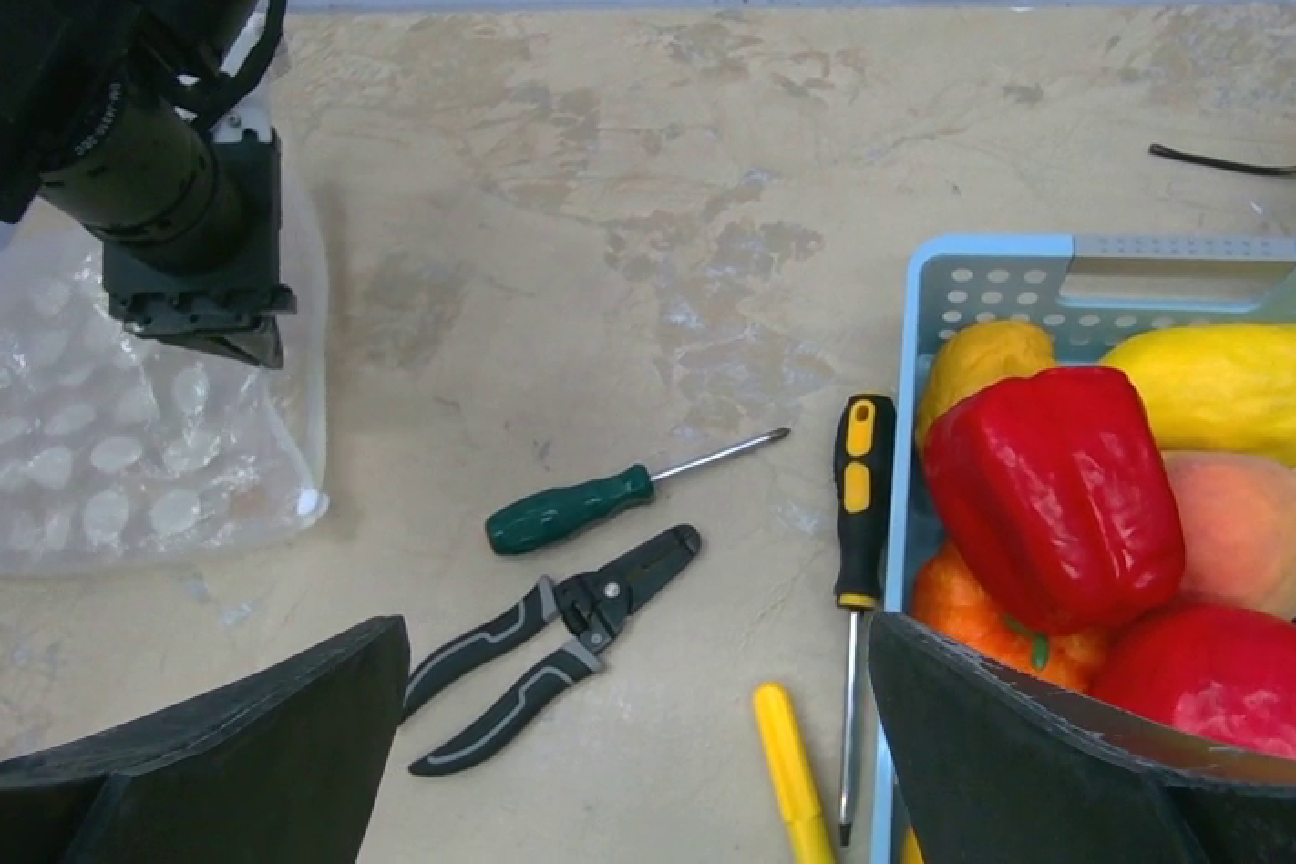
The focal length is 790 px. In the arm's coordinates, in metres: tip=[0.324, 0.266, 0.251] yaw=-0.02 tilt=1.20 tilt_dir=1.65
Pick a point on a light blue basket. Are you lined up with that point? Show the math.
Light blue basket: at (1047, 279)
Where the gripper would land, going straight down: (757, 741)
Error right in the image ≈ 0.142 m
Error up in the image ≈ 0.174 m
Image right, in the arm's axes = (cos(yaw), sin(yaw)) = (cos(-0.02), sin(-0.02)) = (1.000, -0.020)
Image up, in the arm's axes = (-sin(yaw), cos(yaw)) = (0.020, 1.000)
Move = error right * image right + error up * image up = 0.142 * (1.000, -0.020) + 0.174 * (0.020, 1.000) = (0.145, 0.171) m
Target = tip + move = (0.324, 0.266) + (0.145, 0.171) = (0.469, 0.437) m
Length of the move = sqrt(0.145^2 + 0.171^2) = 0.224 m
Lined up (within 0.02 m)? 0.224 >= 0.02, so no
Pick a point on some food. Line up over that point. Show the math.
Food: at (1251, 509)
Where the gripper would land, going straight down: (757, 741)
Error right in the image ≈ 0.185 m
Error up in the image ≈ 0.065 m
Image right, in the arm's axes = (cos(yaw), sin(yaw)) = (cos(-0.02), sin(-0.02)) = (1.000, -0.020)
Image up, in the arm's axes = (-sin(yaw), cos(yaw)) = (0.020, 1.000)
Move = error right * image right + error up * image up = 0.185 * (1.000, -0.020) + 0.065 * (0.020, 1.000) = (0.186, 0.061) m
Target = tip + move = (0.324, 0.266) + (0.186, 0.061) = (0.510, 0.327) m
Length of the move = sqrt(0.186^2 + 0.061^2) = 0.196 m
Lined up before the move (within 0.02 m)? 0.196 >= 0.02, so no
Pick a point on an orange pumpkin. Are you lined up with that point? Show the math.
Orange pumpkin: at (956, 607)
Where the gripper would land, going straight down: (757, 741)
Error right in the image ≈ 0.084 m
Error up in the image ≈ 0.042 m
Image right, in the arm's axes = (cos(yaw), sin(yaw)) = (cos(-0.02), sin(-0.02)) = (1.000, -0.020)
Image up, in the arm's axes = (-sin(yaw), cos(yaw)) = (0.020, 1.000)
Move = error right * image right + error up * image up = 0.084 * (1.000, -0.020) + 0.042 * (0.020, 1.000) = (0.085, 0.040) m
Target = tip + move = (0.324, 0.266) + (0.085, 0.040) = (0.409, 0.306) m
Length of the move = sqrt(0.085^2 + 0.040^2) = 0.094 m
Lined up (within 0.02 m)? 0.094 >= 0.02, so no
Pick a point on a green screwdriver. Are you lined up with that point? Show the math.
Green screwdriver: at (553, 513)
Where the gripper would land, going straight down: (757, 741)
Error right in the image ≈ -0.091 m
Error up in the image ≈ 0.106 m
Image right, in the arm's axes = (cos(yaw), sin(yaw)) = (cos(-0.02), sin(-0.02)) = (1.000, -0.020)
Image up, in the arm's axes = (-sin(yaw), cos(yaw)) = (0.020, 1.000)
Move = error right * image right + error up * image up = -0.091 * (1.000, -0.020) + 0.106 * (0.020, 1.000) = (-0.089, 0.108) m
Target = tip + move = (0.324, 0.266) + (-0.089, 0.108) = (0.235, 0.374) m
Length of the move = sqrt((-0.089)^2 + 0.108^2) = 0.140 m
Lined up (within 0.02 m)? 0.140 >= 0.02, so no
